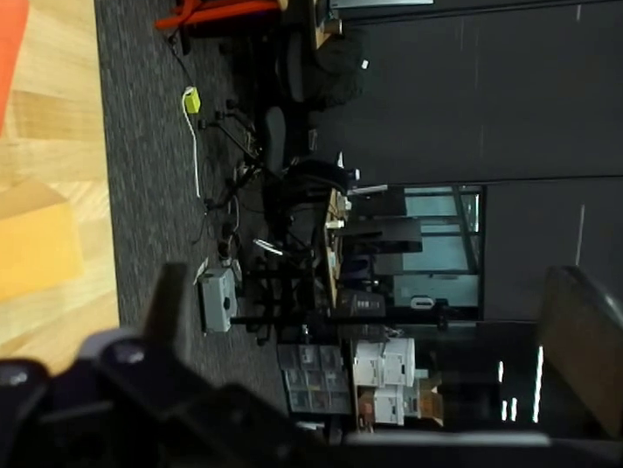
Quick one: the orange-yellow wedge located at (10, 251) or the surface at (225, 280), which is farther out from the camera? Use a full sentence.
Of the surface at (225, 280) and the orange-yellow wedge located at (10, 251), the more remote from the camera is the surface at (225, 280).

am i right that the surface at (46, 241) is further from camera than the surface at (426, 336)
No.

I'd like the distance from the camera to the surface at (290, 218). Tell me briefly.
The depth at the surface at (290, 218) is 5.14 m.

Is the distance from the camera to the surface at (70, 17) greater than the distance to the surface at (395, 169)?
No.

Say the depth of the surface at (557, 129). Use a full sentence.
The camera's distance to the surface at (557, 129) comes out to 4.87 m.

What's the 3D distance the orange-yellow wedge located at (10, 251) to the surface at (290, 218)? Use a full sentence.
The orange-yellow wedge located at (10, 251) and the surface at (290, 218) are 4.87 m apart.

